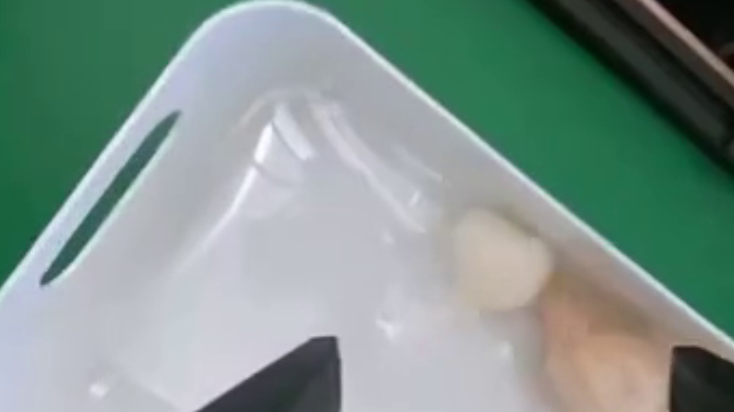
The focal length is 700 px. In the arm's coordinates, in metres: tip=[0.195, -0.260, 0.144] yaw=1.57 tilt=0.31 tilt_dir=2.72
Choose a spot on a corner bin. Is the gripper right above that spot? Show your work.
Corner bin: pixel (188, 320)
Spot straight below the gripper: (427, 273)
Gap right in the image ~ -0.082 m
Gap up in the image ~ -0.015 m
Image right, in the arm's axes = (cos(yaw), sin(yaw)) = (cos(1.57), sin(1.57)) = (0.001, 1.000)
Image up, in the arm's axes = (-sin(yaw), cos(yaw)) = (-1.000, 0.001)
Move = gap right * image right + gap up * image up = -0.082 * (0.001, 1.000) + (-0.015) * (-1.000, 0.001) = (0.015, -0.082) m
Goal = tip + move = (0.195, -0.260) + (0.015, -0.082) = (0.210, -0.342) m
Length of the move = sqrt(0.015**2 + (-0.082)**2) = 0.083 m
Lined up (within 0.02 m)? 0.083 >= 0.02, so no
